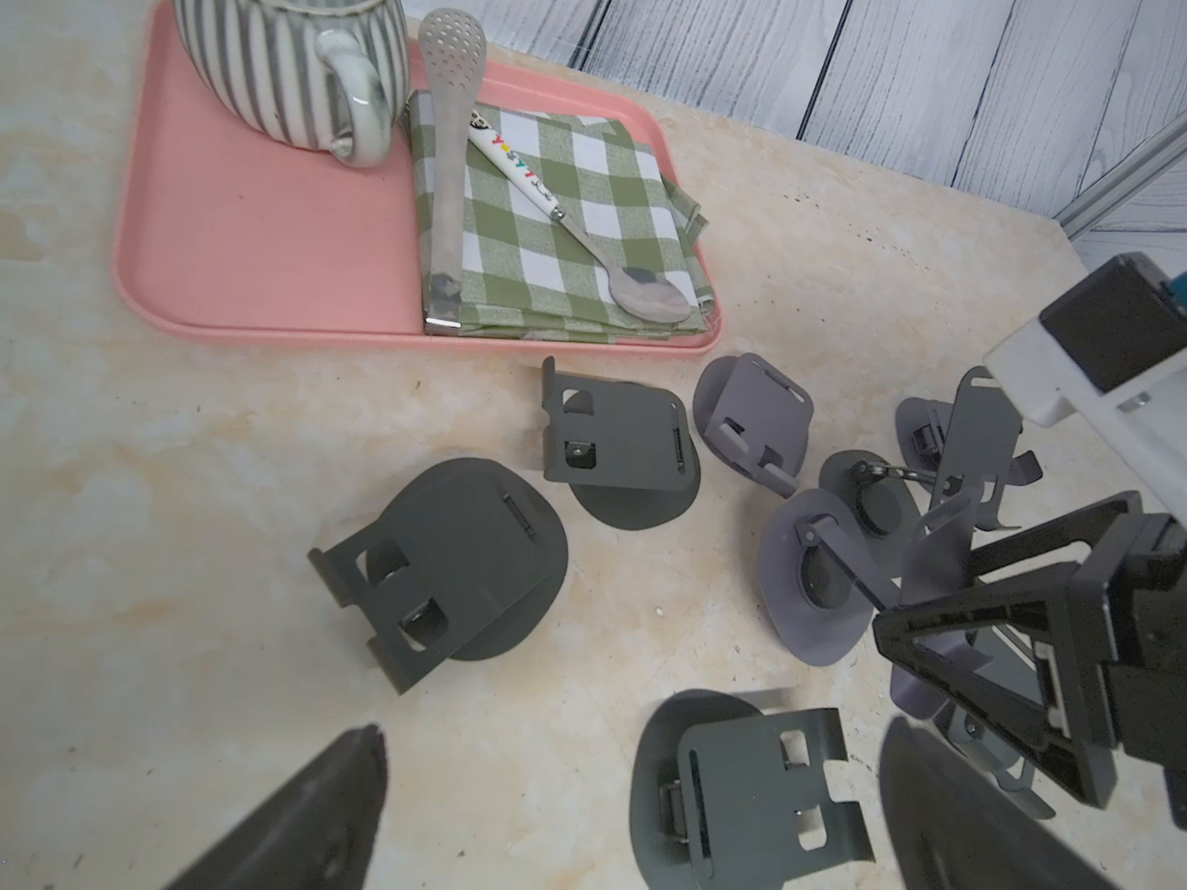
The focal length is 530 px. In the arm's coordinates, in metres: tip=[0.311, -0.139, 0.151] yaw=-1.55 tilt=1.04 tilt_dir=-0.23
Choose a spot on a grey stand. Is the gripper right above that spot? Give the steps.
Grey stand: pixel (620, 450)
Where the gripper would land: (482, 756)
Gap right in the image ~ 0.050 m
Gap up in the image ~ 0.126 m
Image right, in the arm's axes = (cos(yaw), sin(yaw)) = (cos(-1.55), sin(-1.55)) = (0.021, -1.000)
Image up, in the arm's axes = (-sin(yaw), cos(yaw)) = (1.000, 0.021)
Move = gap right * image right + gap up * image up = 0.050 * (0.021, -1.000) + 0.126 * (1.000, 0.021) = (0.127, -0.047) m
Target = tip + move = (0.311, -0.139) + (0.127, -0.047) = (0.438, -0.186) m
Length of the move = sqrt(0.127**2 + (-0.047)**2) = 0.135 m
Lined up (within 0.02 m)? 0.135 >= 0.02, so no
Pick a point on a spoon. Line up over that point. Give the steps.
Spoon: pixel (646, 295)
Where the gripper would land: (482, 756)
Gap right in the image ~ 0.063 m
Gap up in the image ~ 0.222 m
Image right, in the arm's axes = (cos(yaw), sin(yaw)) = (cos(-1.55), sin(-1.55)) = (0.021, -1.000)
Image up, in the arm's axes = (-sin(yaw), cos(yaw)) = (1.000, 0.021)
Move = gap right * image right + gap up * image up = 0.063 * (0.021, -1.000) + 0.222 * (1.000, 0.021) = (0.223, -0.058) m
Target = tip + move = (0.311, -0.139) + (0.223, -0.058) = (0.534, -0.197) m
Length of the move = sqrt(0.223**2 + (-0.058)**2) = 0.230 m
Already lined up (within 0.02 m)? 0.230 >= 0.02, so no
